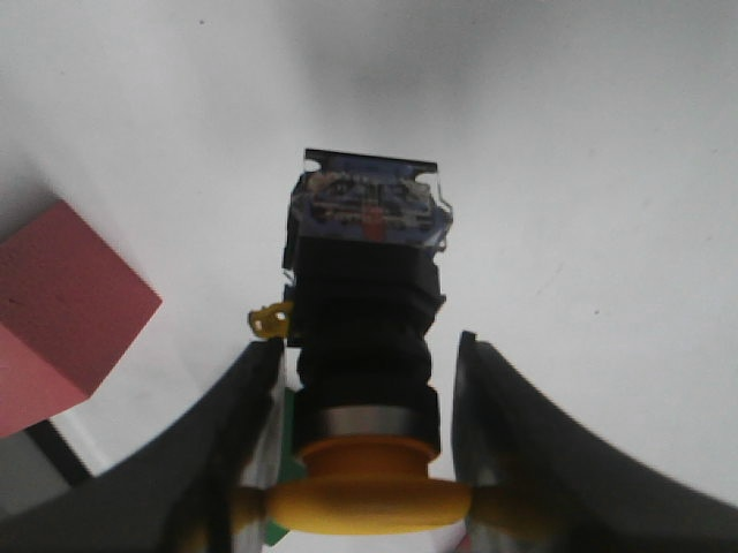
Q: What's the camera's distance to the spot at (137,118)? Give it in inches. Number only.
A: 8.3
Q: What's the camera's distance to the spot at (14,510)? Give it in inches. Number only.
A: 11.6
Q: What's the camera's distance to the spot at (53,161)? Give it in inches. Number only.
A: 9.1
